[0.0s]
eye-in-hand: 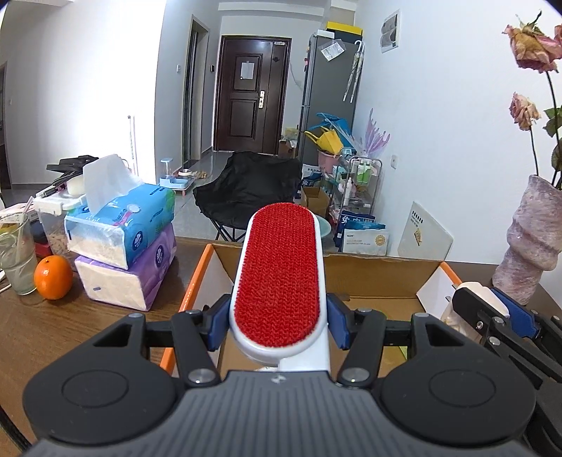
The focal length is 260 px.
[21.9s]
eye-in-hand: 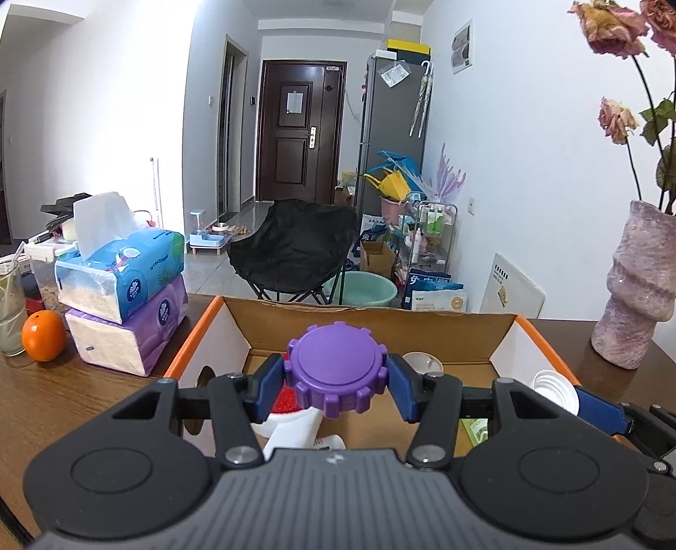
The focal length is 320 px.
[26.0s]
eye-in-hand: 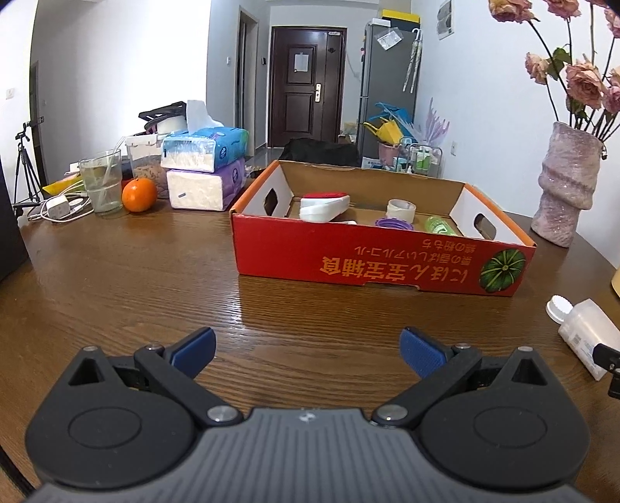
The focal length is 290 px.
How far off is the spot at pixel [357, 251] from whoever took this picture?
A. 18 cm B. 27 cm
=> B. 27 cm
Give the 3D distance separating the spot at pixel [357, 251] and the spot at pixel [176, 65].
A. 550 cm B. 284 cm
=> B. 284 cm
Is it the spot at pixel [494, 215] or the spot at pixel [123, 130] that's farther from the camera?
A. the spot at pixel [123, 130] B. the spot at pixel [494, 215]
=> A. the spot at pixel [123, 130]
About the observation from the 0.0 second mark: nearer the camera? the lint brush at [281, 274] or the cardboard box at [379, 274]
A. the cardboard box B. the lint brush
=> B. the lint brush
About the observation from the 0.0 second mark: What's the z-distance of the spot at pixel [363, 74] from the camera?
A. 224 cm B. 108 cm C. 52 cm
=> A. 224 cm
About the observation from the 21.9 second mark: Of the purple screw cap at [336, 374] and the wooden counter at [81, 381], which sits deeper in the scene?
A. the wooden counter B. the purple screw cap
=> A. the wooden counter
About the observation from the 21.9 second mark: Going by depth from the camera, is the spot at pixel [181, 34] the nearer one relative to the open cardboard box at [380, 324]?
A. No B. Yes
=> A. No
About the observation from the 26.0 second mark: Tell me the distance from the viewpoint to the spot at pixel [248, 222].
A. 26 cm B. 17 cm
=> A. 26 cm
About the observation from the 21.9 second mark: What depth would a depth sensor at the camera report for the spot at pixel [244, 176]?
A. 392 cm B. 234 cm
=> A. 392 cm
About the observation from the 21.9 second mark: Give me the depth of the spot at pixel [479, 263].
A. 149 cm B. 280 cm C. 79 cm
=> A. 149 cm
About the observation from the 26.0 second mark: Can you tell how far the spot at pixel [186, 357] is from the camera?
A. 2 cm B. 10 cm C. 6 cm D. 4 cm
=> B. 10 cm
